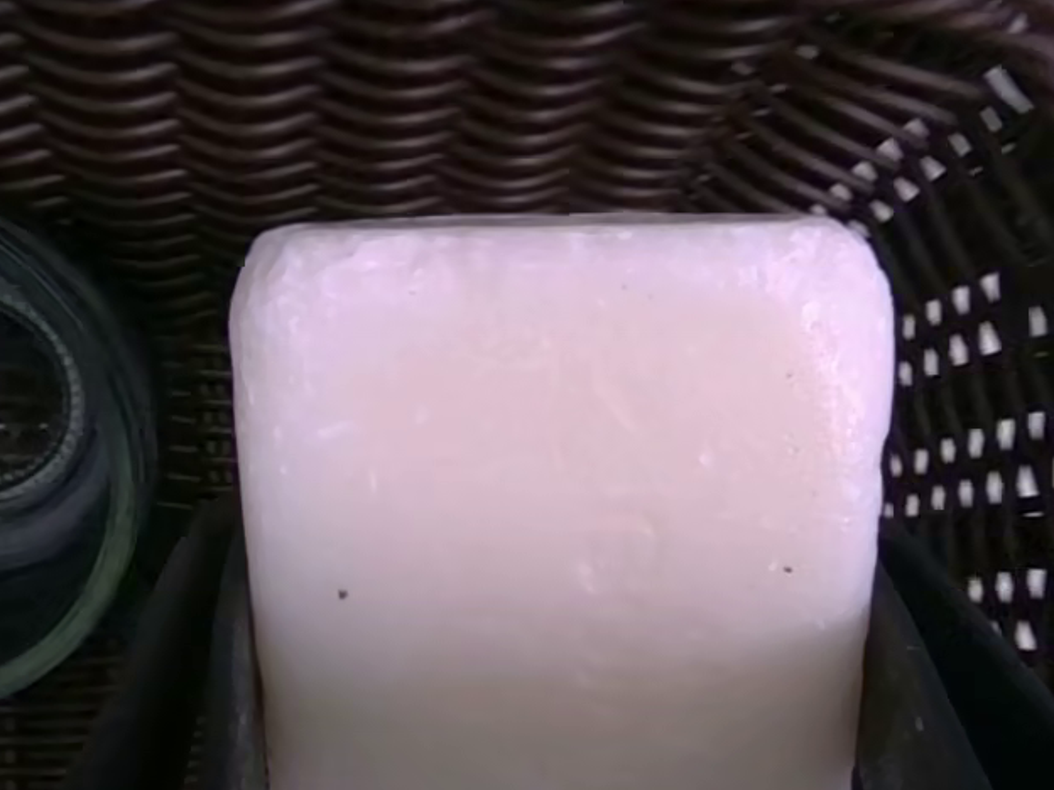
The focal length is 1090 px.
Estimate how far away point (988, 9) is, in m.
0.15
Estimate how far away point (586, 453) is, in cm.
10.4
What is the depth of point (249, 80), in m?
0.15
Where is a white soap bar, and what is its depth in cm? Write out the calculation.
Location: (563, 404)
Endpoints: (255, 626), (866, 620)
Size in the image = √((866 − 255)² + (626 − 620)²) = 611 px
Physical size ≈ 6.3 cm
Depth = focal length × physical size ÷ size in the image = 1090 × 6.3 ÷ 611 = 11.2 cm
